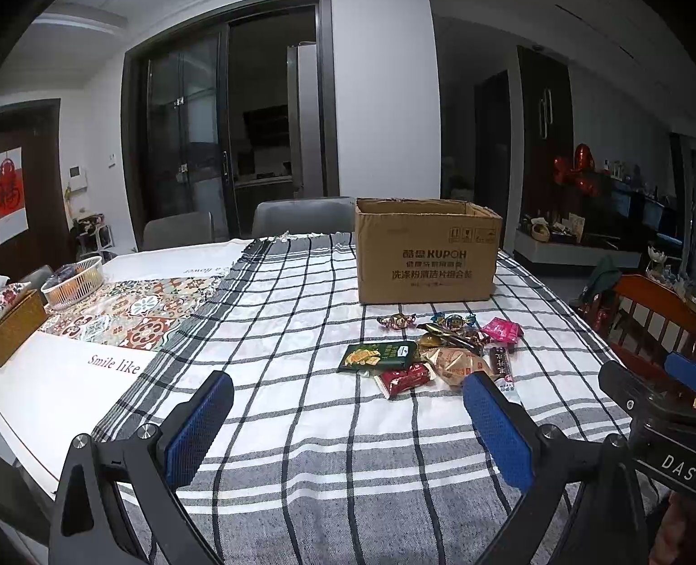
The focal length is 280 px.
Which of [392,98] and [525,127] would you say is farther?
[525,127]

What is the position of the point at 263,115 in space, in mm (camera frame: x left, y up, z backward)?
(1145, 2290, -3176)

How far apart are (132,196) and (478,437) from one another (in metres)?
2.344

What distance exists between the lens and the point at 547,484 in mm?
40

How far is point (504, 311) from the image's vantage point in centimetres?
42.1

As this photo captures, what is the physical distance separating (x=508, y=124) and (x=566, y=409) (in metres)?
3.061

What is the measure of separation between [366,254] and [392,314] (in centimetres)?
9.8

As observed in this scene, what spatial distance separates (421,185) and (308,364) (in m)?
1.458

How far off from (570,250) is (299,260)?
8.493 feet

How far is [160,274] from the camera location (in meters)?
0.662

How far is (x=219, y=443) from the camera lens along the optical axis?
22.1 centimetres

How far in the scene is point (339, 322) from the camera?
16.35 inches

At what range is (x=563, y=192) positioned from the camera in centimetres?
207.5

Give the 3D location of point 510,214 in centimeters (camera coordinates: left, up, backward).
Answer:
(-170.7, 73.4, -251.4)

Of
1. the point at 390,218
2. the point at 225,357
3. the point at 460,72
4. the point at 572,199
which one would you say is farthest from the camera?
the point at 460,72

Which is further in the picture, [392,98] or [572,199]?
[572,199]

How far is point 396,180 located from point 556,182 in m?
1.897

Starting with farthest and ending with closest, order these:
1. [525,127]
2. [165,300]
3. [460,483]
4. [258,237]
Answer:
[525,127] > [258,237] > [165,300] > [460,483]

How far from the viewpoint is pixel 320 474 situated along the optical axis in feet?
0.644

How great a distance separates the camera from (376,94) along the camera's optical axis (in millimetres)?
1301

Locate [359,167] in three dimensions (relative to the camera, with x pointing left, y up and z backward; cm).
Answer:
(-6.4, 66.1, -150.0)

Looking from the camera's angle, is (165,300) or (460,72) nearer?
(165,300)

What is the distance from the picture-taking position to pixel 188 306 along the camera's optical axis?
0.480 metres
